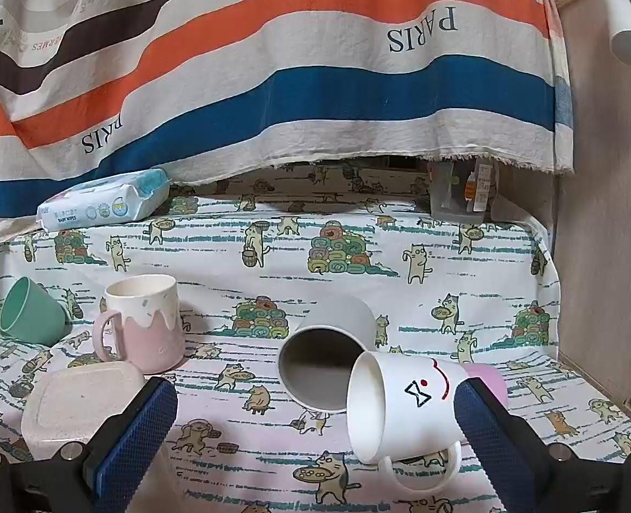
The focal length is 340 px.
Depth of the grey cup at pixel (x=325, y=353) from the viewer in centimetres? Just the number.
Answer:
33.5
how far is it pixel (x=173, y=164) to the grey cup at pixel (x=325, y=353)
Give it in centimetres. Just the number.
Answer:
35.0
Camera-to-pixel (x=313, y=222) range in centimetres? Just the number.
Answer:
39.4
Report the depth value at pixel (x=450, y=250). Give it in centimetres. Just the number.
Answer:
39.7
